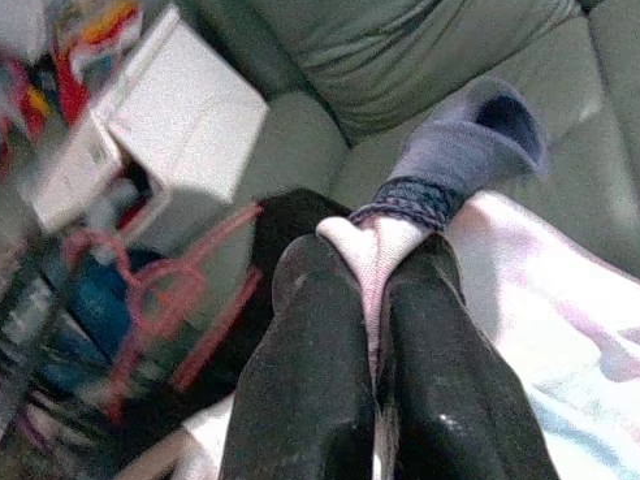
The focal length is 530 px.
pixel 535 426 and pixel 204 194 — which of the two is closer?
pixel 535 426

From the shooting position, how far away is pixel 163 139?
2.993ft

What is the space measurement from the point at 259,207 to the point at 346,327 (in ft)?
1.82

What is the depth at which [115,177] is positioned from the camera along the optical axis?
0.90 metres

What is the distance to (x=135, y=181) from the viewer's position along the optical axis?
38.11 inches

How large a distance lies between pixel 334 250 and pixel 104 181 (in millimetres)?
914

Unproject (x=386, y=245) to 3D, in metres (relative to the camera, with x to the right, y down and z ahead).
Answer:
(0.010, 0.001, 0.082)

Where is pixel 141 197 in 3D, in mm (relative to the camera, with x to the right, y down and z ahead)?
(-334, -80, 987)

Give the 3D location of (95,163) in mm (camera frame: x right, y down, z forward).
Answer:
(-387, -132, 910)

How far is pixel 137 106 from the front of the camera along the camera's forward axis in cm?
89.2

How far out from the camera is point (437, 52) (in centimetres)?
95.2

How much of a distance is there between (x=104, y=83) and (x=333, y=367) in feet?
3.37

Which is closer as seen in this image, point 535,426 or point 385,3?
point 535,426

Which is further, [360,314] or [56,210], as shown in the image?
[56,210]

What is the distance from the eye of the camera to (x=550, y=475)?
0.193ft

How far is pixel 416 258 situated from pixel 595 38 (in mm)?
909

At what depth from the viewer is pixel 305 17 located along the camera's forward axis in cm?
102.3

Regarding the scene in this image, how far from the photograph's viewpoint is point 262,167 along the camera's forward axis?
1038 mm

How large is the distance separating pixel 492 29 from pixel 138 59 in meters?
0.61

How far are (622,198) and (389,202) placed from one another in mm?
619

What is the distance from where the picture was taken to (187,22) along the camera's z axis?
1.06 m
